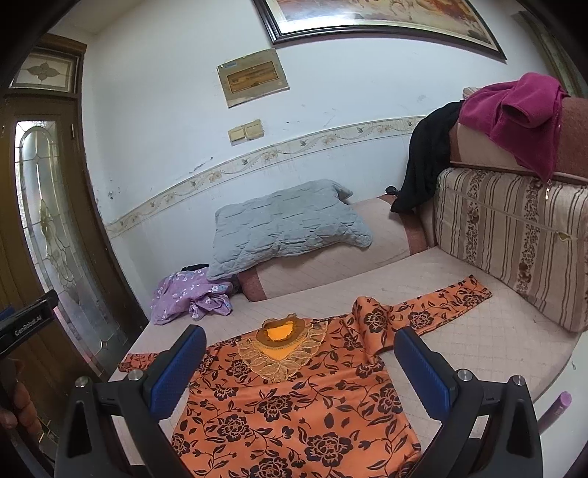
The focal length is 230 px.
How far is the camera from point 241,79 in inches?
34.54

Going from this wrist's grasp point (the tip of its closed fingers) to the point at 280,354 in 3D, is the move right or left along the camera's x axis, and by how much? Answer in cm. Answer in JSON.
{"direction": "left", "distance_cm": 4.5}

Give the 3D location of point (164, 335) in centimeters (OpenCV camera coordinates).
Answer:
(-55.8, 31.7, 78.7)

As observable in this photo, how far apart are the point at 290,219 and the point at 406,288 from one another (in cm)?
49.1

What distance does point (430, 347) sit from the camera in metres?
0.423

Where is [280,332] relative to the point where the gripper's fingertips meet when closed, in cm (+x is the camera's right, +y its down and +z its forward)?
(-5.1, 18.0, 51.3)

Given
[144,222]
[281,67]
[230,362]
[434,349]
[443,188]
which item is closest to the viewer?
[434,349]

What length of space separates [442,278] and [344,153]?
75.3 cm

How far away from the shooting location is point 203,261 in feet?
4.010

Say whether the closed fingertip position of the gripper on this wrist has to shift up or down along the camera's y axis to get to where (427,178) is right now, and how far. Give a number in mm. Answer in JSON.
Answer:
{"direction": "up", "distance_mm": 347}

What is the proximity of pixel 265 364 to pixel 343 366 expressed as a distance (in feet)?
0.652

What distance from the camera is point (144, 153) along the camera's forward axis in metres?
0.986

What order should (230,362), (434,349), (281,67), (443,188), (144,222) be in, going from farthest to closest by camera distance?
(144,222), (281,67), (443,188), (230,362), (434,349)

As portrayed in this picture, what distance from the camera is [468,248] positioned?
2.081ft

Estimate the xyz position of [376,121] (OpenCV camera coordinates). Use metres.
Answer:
(0.413, -0.716, 0.967)

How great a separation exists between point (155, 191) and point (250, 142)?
2.020 feet

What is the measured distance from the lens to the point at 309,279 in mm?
896

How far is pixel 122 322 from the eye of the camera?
102.8 centimetres

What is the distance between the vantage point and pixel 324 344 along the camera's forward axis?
1.794 feet

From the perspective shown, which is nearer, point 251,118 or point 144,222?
point 251,118

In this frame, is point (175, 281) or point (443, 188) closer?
point (443, 188)

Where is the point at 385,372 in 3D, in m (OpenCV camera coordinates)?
(0.179, 0.230, 0.394)

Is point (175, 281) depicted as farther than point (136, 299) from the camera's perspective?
No

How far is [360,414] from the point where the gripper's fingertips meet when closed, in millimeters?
339

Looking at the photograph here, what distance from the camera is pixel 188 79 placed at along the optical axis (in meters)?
0.849

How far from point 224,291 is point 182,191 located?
63.5 cm

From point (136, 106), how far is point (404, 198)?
61.71 inches
